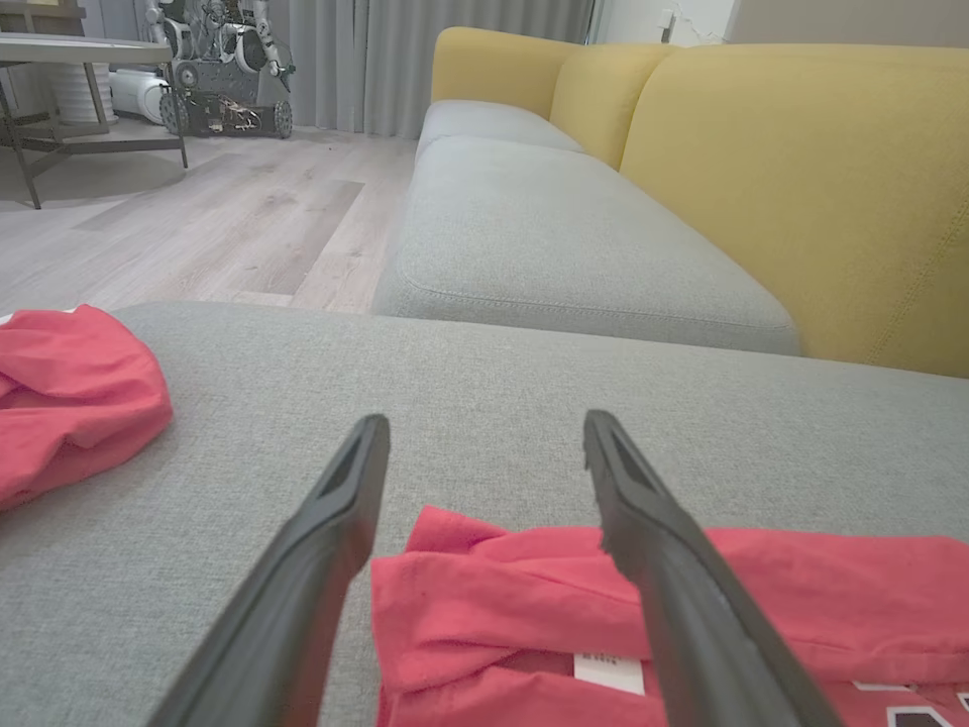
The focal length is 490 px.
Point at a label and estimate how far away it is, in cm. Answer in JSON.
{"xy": [607, 669], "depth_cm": 17.9}
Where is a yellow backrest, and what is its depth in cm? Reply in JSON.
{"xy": [898, 175], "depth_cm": 56.4}
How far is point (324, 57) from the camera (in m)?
3.13
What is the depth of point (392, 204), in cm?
203.3
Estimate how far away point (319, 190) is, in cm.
205.3
